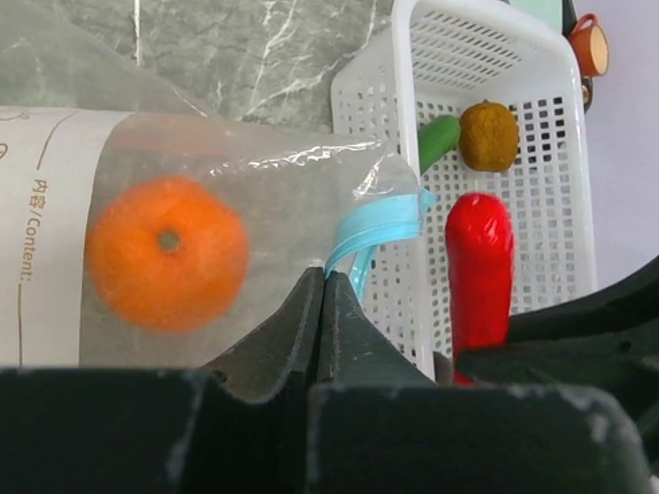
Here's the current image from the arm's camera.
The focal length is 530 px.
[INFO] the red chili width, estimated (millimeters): 28
